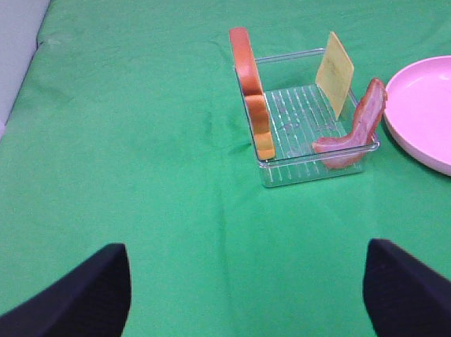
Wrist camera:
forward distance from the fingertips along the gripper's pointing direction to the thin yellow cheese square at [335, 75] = 40.8 cm
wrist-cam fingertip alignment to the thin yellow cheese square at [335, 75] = 12.2 cm to the right, 0.5 cm up
